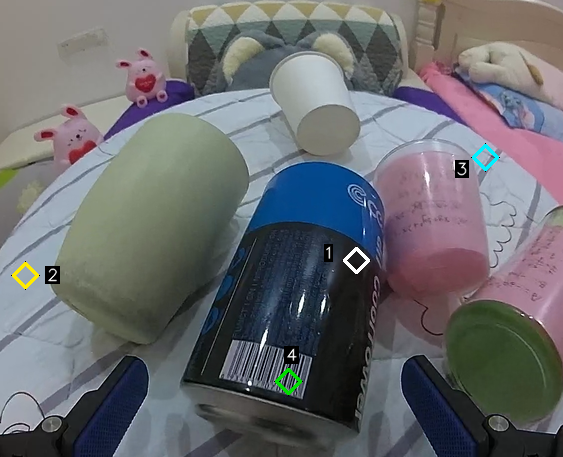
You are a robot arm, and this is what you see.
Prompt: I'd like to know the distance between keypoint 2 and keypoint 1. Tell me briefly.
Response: Approximately 21.7 cm.

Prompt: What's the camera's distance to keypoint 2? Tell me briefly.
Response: It's roughly 16.2 cm from the lens.

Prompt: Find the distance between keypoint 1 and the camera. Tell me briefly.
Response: Roughly 10.5 cm from the viewpoint.

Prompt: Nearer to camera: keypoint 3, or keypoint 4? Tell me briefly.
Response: Keypoint 4 is the nearer one.

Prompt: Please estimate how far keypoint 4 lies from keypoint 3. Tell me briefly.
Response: Estimated: 30.5 cm.

